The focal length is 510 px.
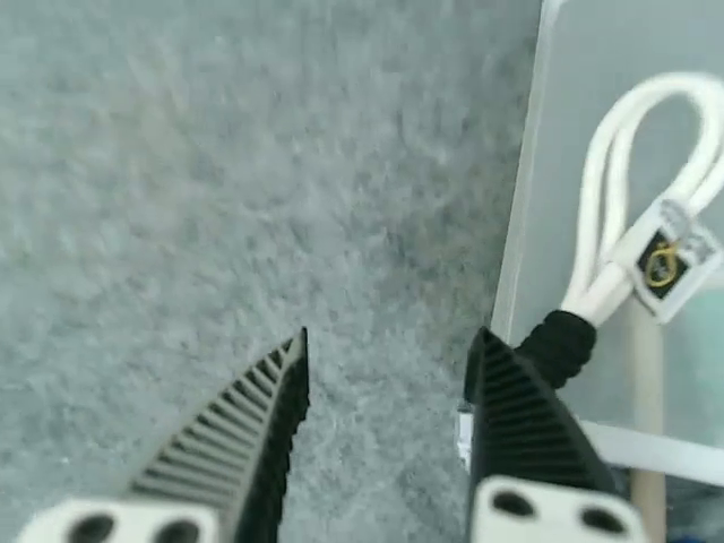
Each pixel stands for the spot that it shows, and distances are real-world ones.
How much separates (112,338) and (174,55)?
11.8 centimetres

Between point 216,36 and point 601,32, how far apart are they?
0.495ft

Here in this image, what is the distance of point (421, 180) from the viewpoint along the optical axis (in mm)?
195

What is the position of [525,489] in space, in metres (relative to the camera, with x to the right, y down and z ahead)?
(0.024, 0.031, 0.075)

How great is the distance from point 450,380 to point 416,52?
127mm

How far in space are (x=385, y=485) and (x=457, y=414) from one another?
38 mm

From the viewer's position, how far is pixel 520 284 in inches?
7.43

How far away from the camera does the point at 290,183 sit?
20.1cm

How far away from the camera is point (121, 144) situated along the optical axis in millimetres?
211

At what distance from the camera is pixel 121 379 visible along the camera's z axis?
0.670ft

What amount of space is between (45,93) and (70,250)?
0.07 m

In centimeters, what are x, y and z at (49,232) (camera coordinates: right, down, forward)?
(-12.9, -1.8, 21.2)

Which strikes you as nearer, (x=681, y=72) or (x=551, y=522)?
(x=551, y=522)

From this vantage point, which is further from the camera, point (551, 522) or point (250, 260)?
point (250, 260)

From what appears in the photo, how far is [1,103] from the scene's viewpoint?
21.9cm

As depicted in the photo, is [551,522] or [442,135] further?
[442,135]

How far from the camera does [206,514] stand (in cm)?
7.0

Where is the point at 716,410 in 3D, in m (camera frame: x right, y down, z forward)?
(0.125, 0.047, 0.179)

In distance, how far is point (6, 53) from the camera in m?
0.22

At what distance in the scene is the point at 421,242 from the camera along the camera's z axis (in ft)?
0.64

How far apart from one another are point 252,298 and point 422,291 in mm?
66
